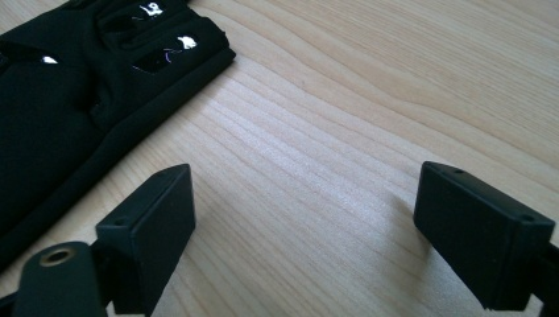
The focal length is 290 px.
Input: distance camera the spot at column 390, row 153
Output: approx. 11.6 cm
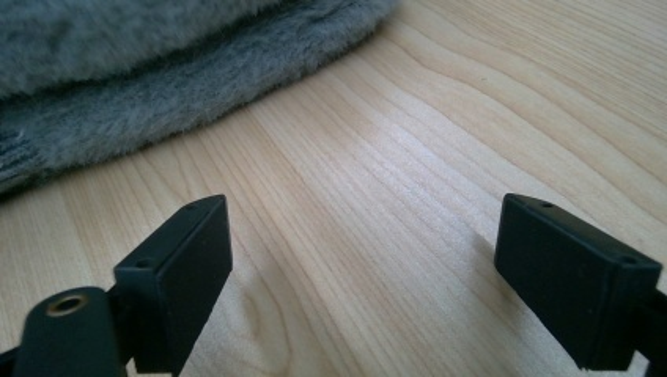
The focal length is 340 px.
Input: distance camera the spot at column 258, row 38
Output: approx. 13.8 cm
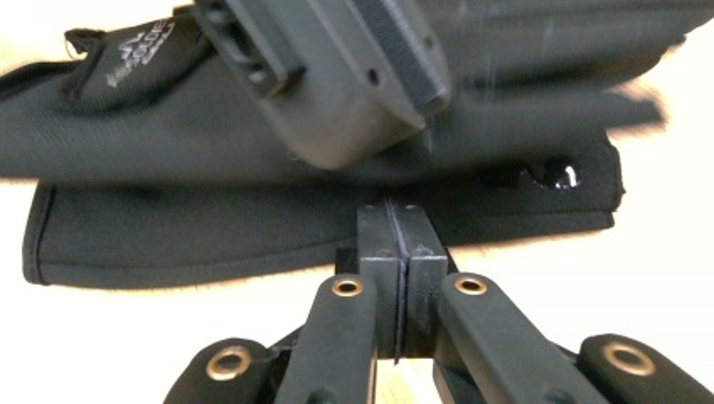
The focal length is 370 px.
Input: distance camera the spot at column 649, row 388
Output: approx. 4.7 cm
